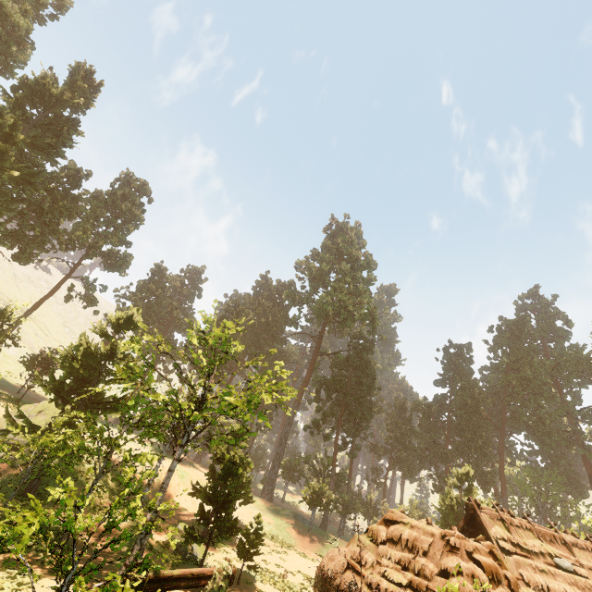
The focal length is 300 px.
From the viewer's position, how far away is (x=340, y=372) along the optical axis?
54.5 meters

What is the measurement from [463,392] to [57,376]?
236 feet

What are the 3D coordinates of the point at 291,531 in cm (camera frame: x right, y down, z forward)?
(-46, 2610, 3281)

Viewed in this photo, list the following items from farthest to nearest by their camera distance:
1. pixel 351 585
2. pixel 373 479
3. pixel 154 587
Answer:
pixel 373 479, pixel 351 585, pixel 154 587

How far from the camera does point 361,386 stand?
157ft

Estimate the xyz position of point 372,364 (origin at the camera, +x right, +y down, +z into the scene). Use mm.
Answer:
(16009, 14456, 62094)

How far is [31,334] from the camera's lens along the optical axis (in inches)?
2234

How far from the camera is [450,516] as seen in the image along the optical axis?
95.0 feet

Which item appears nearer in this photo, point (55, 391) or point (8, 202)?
point (55, 391)

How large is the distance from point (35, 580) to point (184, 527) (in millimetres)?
12772

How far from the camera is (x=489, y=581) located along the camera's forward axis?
33.9ft

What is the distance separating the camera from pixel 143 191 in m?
43.2

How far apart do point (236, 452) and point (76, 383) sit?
45.9ft

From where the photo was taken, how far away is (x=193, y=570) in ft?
27.6

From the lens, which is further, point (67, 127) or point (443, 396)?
point (443, 396)

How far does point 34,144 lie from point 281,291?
138ft

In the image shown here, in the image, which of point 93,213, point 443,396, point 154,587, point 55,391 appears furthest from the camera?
point 443,396

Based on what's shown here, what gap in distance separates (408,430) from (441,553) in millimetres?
49272

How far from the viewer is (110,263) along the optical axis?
140 ft

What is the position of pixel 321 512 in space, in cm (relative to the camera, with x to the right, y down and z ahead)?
(486, 4145, 5656)

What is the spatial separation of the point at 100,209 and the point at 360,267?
1709 inches

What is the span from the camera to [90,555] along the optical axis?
49.2 feet

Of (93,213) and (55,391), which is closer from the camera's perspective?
(55,391)
